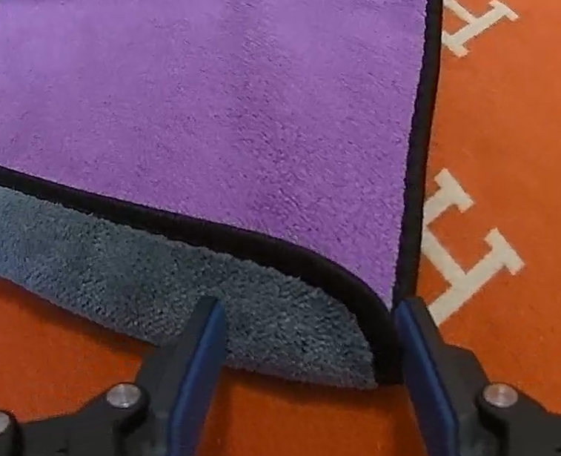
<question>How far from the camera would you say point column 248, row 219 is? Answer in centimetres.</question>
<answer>15.0 cm</answer>
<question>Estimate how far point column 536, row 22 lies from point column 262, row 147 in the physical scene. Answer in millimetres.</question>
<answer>143 mm</answer>
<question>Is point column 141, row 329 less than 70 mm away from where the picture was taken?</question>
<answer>No</answer>
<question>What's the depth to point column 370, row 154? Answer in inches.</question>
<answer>6.0 in</answer>
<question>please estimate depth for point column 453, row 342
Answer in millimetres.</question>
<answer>129 mm</answer>
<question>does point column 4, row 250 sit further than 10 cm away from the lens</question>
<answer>Yes</answer>
